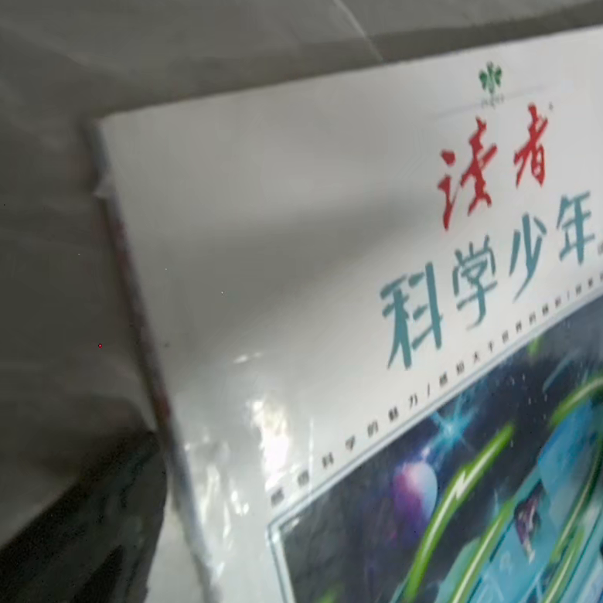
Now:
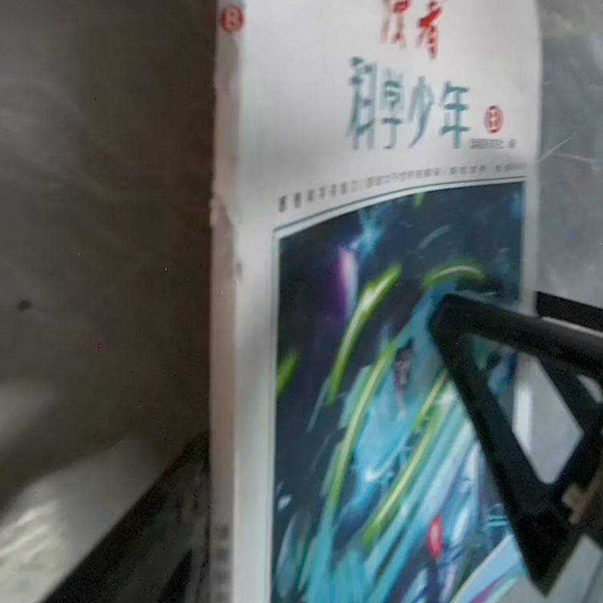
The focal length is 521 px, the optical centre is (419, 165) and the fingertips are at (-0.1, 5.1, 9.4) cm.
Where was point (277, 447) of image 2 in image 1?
out of view
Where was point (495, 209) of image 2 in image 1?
out of view
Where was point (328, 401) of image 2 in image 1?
[405, 599]
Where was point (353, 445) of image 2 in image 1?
out of view
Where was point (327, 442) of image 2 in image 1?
out of view
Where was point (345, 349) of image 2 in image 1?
[429, 545]
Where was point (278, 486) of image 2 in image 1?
out of view
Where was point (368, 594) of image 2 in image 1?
out of view
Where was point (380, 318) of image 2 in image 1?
[487, 489]
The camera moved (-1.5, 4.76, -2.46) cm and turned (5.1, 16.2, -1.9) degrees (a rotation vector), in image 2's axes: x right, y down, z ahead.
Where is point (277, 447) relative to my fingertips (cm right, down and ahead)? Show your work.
Same point in image 1: out of view, so can't triangulate
Depth by eye ≈ 11.3 cm
Right of the camera ≈ -3.1 cm
Down from the camera ≈ 5.7 cm
From the fingertips = (right, down, depth) − fingertips = (-3.1, 5.7, 11.3) − (-0.1, 5.1, 9.4) = (-3.0, 0.6, 1.9) cm
Between the fingers? maybe
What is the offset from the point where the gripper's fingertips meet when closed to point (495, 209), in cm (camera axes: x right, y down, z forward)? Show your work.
Same point in image 1: out of view, so can't triangulate
Depth by eye ≈ 22.1 cm
Right of the camera ≈ 3.2 cm
Down from the camera ≈ 1.7 cm
From the fingertips = (right, down, depth) − fingertips = (3.2, 1.7, 22.1) − (-0.1, 5.1, 9.4) = (3.3, -3.4, 12.7) cm
Between the fingers? no
